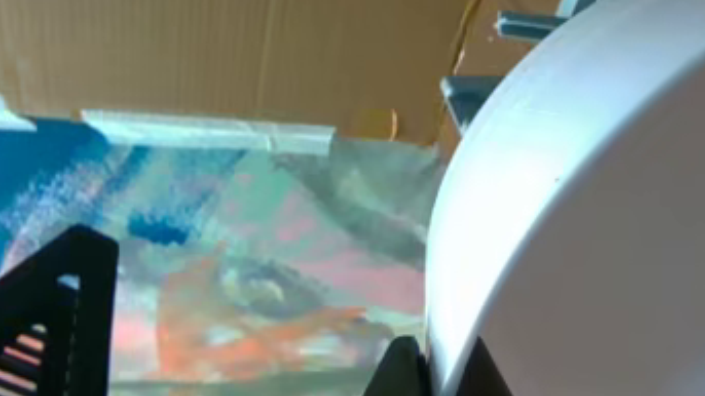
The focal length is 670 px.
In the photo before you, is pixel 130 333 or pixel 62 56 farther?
pixel 130 333

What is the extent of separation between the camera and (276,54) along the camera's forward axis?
1.979 feet

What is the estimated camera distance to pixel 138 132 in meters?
0.651

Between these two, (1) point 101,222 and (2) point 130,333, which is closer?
(1) point 101,222

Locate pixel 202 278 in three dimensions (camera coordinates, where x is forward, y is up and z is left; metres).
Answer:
(0.808, -0.092, 0.171)

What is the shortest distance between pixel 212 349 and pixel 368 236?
273mm

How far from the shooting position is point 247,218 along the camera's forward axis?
75.1 centimetres

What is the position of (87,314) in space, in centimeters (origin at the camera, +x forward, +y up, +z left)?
(20.4, -3.3, 7.5)

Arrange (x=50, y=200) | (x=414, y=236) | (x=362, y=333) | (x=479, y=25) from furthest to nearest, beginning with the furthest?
(x=362, y=333), (x=414, y=236), (x=50, y=200), (x=479, y=25)

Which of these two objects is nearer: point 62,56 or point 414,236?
point 62,56

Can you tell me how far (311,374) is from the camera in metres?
0.969

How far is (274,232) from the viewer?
77.0 centimetres

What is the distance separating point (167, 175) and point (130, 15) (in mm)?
184

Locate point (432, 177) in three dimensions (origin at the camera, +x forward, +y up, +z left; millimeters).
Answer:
(737, 23, -91)

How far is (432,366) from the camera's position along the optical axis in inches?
3.32

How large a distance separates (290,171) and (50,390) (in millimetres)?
527

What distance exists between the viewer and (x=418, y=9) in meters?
0.584

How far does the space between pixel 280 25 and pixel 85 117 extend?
20.1 centimetres

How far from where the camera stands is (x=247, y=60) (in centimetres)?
60.4

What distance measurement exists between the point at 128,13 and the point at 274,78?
0.134m

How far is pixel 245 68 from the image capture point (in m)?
0.611

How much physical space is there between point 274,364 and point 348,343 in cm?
10.4

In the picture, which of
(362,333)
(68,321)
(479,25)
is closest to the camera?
(68,321)
